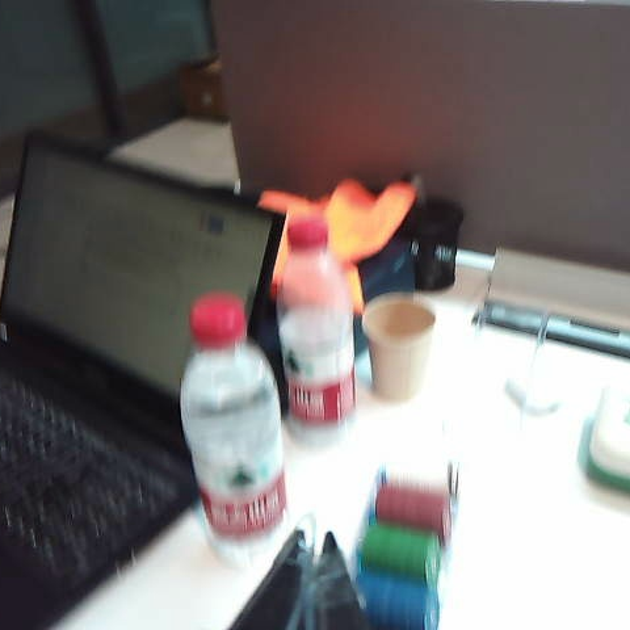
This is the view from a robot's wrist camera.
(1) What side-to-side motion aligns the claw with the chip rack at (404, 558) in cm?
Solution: From here, 3 cm right.
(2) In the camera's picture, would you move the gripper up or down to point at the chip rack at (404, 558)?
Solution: Needs to go down.
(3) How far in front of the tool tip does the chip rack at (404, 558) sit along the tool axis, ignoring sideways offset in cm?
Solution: Around 22 cm to go.
